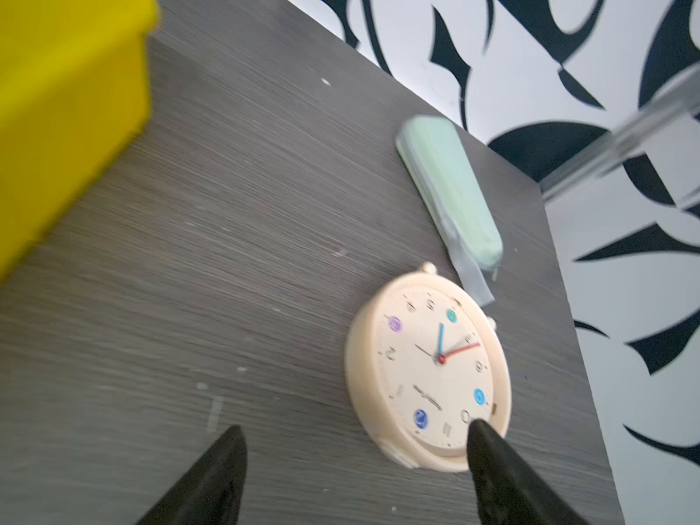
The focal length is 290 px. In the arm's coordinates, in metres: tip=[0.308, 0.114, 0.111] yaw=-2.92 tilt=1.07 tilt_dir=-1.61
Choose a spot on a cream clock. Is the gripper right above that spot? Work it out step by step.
Cream clock: pixel (435, 377)
Going straight down, the gripper lands at: (296, 439)
Error right in the picture ~ 0.083 m
Error up in the picture ~ 0.033 m
Picture right, in the arm's axes = (cos(yaw), sin(yaw)) = (cos(-2.92), sin(-2.92)) = (-0.976, -0.220)
Picture up, in the arm's axes = (-sin(yaw), cos(yaw)) = (0.220, -0.976)
Move = error right * picture right + error up * picture up = 0.083 * (-0.976, -0.220) + 0.033 * (0.220, -0.976) = (-0.074, -0.050) m
New position = tip + move = (0.308, 0.114) + (-0.074, -0.050) = (0.234, 0.064) m
Distance to move = sqrt((-0.074)**2 + (-0.050)**2) = 0.089 m
Lined up (within 0.02 m)? 0.089 >= 0.02, so no
